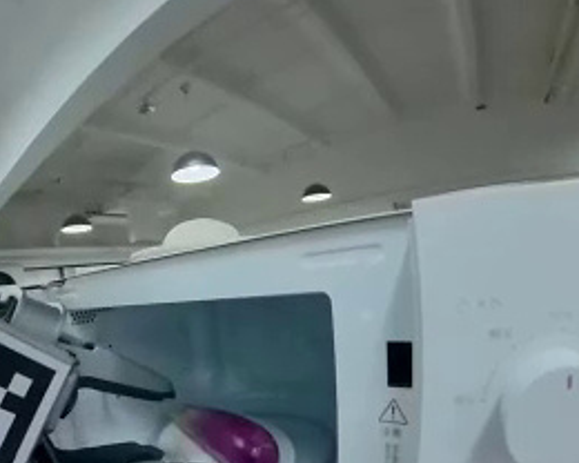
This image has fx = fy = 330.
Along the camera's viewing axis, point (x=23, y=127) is 2.0 metres out.
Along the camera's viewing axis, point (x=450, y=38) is 3.4 metres out.
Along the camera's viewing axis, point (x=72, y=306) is 0.3 metres out.
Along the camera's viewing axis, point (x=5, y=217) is 4.0 metres out.
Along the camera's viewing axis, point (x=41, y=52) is 1.9 metres out.
